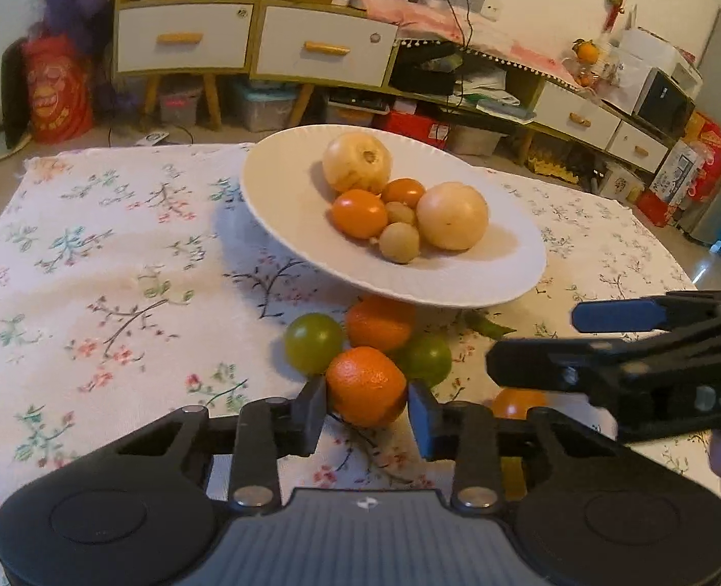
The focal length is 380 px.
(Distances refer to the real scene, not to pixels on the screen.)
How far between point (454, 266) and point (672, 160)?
1.924 meters

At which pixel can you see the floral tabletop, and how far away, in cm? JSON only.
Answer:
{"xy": [123, 255], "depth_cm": 19.4}

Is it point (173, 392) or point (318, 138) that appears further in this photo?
point (318, 138)

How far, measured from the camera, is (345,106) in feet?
3.315

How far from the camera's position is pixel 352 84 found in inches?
37.62

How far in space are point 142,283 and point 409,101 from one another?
1.083 m

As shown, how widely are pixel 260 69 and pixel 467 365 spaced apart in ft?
3.168

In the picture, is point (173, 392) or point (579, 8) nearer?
point (173, 392)

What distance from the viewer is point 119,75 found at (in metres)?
0.737

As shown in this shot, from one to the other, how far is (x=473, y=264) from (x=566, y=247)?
0.515 feet

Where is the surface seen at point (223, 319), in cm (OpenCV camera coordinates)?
(-7.2, 1.3, 19.0)

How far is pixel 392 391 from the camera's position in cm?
14.9

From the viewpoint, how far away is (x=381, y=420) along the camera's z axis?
0.149m

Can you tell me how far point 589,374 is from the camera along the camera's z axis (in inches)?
3.75

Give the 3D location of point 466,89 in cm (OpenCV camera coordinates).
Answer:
(32.6, -63.4, 102.9)

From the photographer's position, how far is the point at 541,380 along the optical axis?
11.4cm

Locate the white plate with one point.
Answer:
(286, 214)

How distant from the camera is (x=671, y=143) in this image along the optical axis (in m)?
1.278

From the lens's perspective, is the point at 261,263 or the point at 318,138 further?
the point at 318,138
